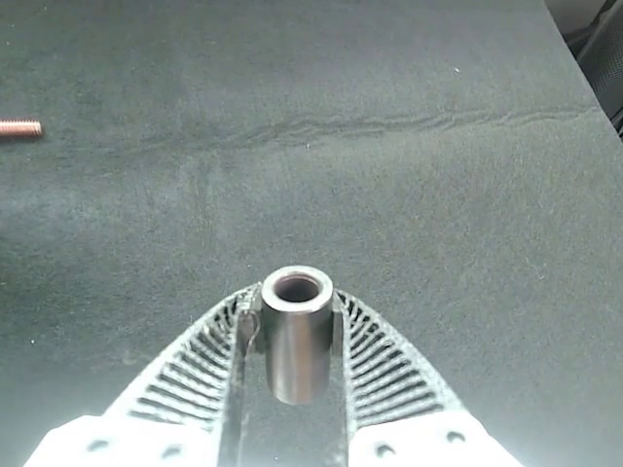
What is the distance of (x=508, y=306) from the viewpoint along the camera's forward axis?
12.87 inches

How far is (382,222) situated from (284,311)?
212mm

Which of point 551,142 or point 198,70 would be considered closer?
point 198,70

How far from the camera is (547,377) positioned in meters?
0.314

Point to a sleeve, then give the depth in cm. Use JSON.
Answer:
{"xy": [297, 344], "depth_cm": 12.3}

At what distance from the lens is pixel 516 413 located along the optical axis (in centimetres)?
29.6

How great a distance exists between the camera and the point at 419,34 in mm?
408

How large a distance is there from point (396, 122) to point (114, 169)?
21.5cm

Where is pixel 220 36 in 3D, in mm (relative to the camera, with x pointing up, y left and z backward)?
(150, 77, -334)

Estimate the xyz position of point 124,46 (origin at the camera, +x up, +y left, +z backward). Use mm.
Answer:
(130, 137, -305)

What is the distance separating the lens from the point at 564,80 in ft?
1.486

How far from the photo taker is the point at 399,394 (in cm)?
9.0

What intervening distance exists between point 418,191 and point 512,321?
0.119 metres

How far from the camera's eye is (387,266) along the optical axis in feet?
1.009

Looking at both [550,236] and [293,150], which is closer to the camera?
[293,150]

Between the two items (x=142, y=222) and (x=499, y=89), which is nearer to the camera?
(x=142, y=222)

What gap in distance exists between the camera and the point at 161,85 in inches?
11.93

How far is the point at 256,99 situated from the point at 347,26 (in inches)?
4.78
